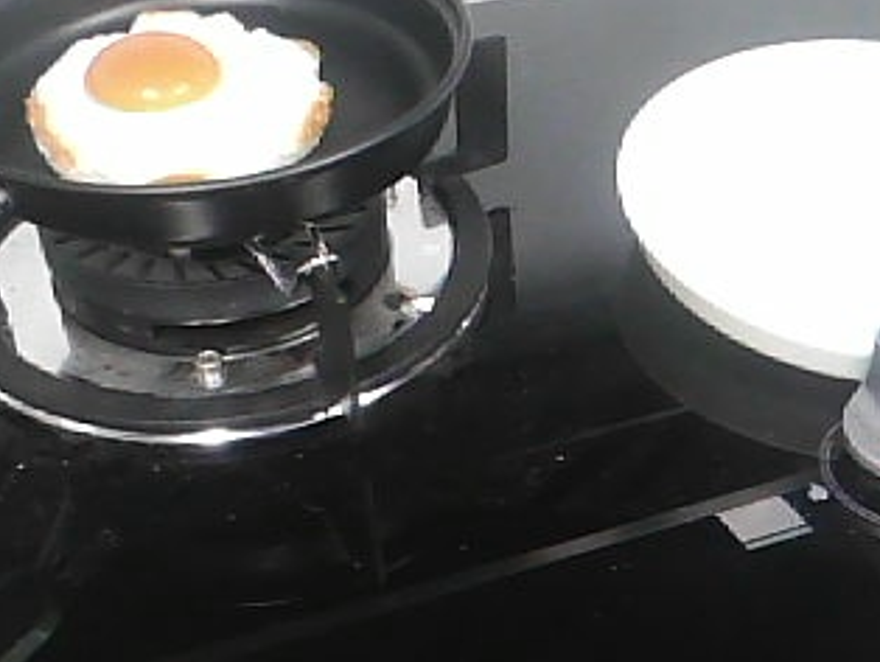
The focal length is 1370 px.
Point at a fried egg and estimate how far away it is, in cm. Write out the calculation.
Pixel: (189, 93)
Edges: (29, 98), (332, 98)
Apparent span = 332 - 29 = 303 px
Physical span: about 9.0 cm
Depth = focal length * physical span / apparent span = 1370 * 9.0 / 303 = 40.7 cm
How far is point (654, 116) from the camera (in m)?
0.51
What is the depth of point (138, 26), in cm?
44.6
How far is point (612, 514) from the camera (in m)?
0.39
